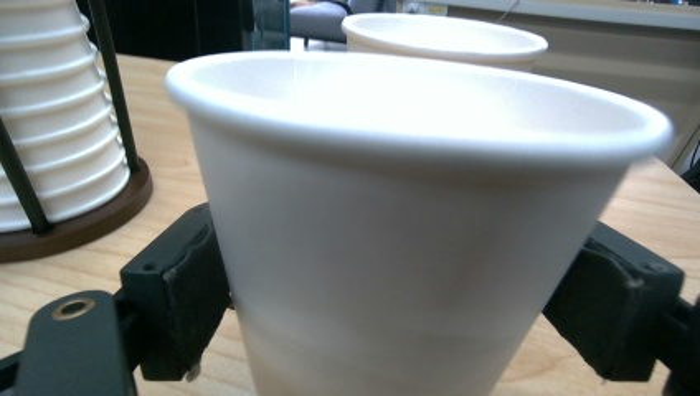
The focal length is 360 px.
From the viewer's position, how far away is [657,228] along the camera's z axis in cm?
23.6

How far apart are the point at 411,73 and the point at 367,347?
0.246 feet

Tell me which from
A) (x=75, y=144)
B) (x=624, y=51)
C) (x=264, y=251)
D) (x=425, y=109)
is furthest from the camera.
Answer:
(x=624, y=51)

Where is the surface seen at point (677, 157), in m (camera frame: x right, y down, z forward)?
(1.334, -0.163, 1.446)

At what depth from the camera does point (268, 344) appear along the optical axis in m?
0.071

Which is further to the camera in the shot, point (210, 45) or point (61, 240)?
point (210, 45)

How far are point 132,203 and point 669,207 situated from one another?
1.192ft

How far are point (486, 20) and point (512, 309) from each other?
5.061ft

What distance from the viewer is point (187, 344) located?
6.9 cm

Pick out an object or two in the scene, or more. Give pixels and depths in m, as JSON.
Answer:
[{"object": "cup", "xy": [413, 223], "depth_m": 0.049}]

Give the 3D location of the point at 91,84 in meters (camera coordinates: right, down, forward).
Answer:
(-0.128, -0.056, 0.177)

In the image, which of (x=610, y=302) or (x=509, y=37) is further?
(x=509, y=37)

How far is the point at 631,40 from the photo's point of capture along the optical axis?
1.281m

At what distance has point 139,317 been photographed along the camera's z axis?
0.064 metres

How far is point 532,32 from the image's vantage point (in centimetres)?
133.5

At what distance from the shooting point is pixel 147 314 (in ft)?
0.210

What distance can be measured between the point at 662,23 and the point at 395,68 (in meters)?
1.618

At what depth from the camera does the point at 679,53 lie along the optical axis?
1.272 metres
